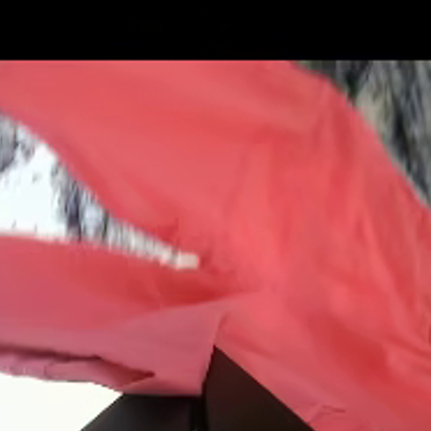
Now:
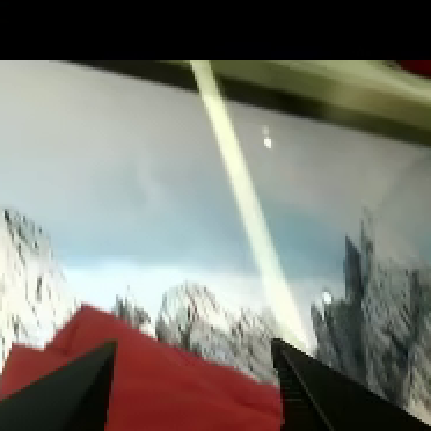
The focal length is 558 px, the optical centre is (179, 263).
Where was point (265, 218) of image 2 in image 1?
out of view
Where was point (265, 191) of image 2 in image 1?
out of view
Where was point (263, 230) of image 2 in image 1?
out of view
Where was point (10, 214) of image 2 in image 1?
out of view
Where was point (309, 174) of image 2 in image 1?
out of view
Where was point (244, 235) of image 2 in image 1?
out of view
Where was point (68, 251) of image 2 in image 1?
out of view
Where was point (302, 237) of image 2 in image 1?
out of view
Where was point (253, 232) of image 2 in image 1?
out of view
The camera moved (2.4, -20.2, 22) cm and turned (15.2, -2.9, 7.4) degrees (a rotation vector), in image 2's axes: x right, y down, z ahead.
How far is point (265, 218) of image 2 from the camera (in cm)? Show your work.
Match in image 1: out of view, so can't triangulate
Estimated depth ≈ 52.5 cm
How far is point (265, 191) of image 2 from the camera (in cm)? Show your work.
Match in image 1: out of view, so can't triangulate
Estimated depth ≈ 55.0 cm
